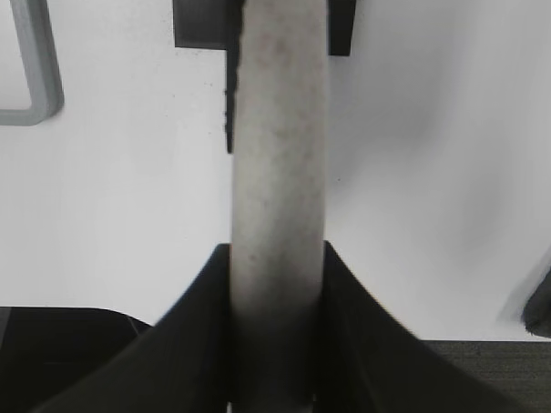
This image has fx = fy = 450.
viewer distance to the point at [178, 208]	25 cm
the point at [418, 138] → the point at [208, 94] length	11 cm
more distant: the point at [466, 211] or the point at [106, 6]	the point at [466, 211]
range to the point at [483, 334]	31 cm
